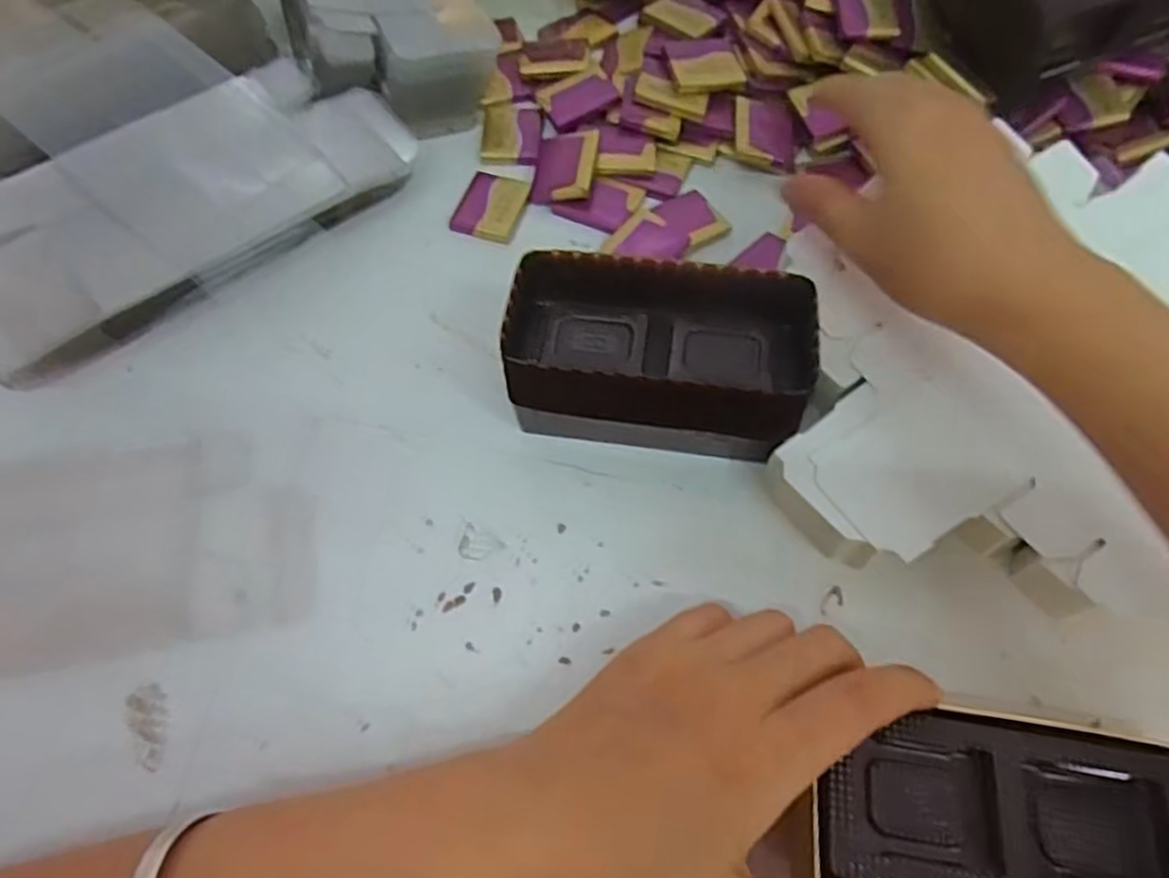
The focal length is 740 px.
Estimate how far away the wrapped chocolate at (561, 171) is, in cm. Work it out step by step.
Endpoints: (565, 134), (565, 201)
Actual size ≈ 3.4 cm
Size in the image = 201 − 134 = 67 px
Depth = focal length × actual size / size in the image = 740 × 3.4 / 67 = 37.6 cm
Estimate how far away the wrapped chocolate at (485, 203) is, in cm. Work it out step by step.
Endpoints: (460, 199), (522, 214)
Actual size ≈ 3.2 cm
Size in the image = √((522 − 460)² + (214 − 199)²) = 64 px
Depth = focal length × actual size / size in the image = 740 × 3.2 / 64 = 37.0 cm
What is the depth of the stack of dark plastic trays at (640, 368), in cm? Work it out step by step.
Endpoints: (499, 336), (817, 372)
Actual size ≈ 12.9 cm
Size in the image = √((817 − 499)² + (372 − 336)²) = 320 px
Depth = focal length × actual size / size in the image = 740 × 12.9 / 320 = 29.8 cm
